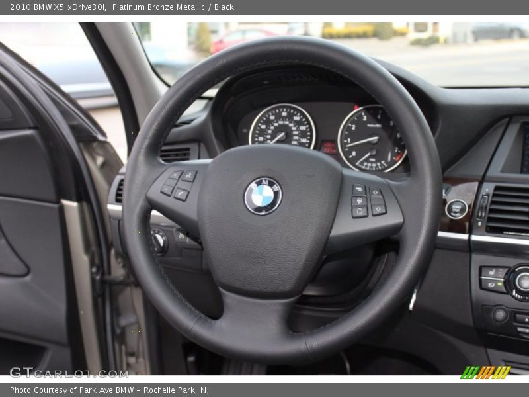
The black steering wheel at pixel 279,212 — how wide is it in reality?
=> 38.0 centimetres
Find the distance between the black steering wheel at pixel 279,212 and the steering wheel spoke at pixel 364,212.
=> 10.1 centimetres
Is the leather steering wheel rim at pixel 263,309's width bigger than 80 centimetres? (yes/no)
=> no
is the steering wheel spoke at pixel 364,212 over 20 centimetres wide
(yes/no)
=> no
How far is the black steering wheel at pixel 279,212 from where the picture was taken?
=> 108.3 centimetres
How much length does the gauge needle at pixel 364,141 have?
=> 5.1 centimetres
